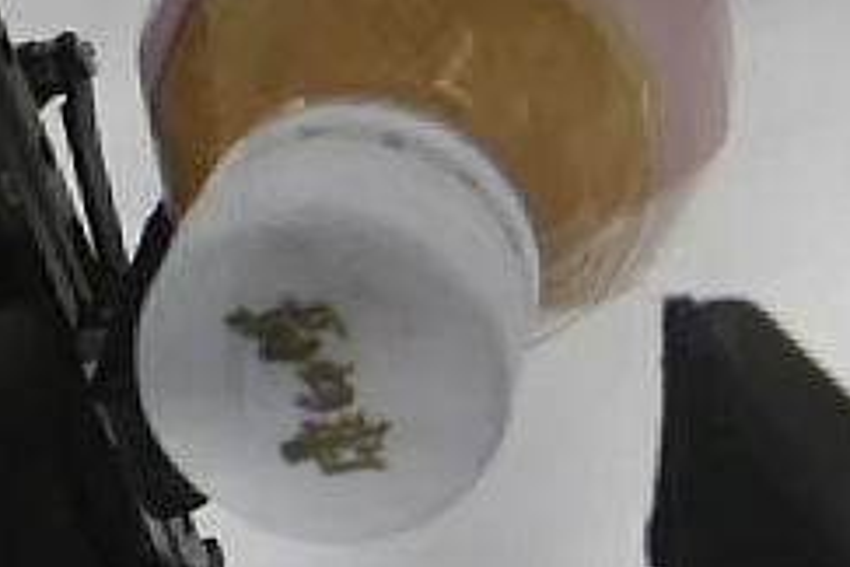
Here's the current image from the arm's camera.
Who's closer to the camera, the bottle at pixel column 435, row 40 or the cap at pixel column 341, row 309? The cap
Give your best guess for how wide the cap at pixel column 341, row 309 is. 2.8 centimetres
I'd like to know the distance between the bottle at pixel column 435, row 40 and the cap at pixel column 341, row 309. 3.9 centimetres
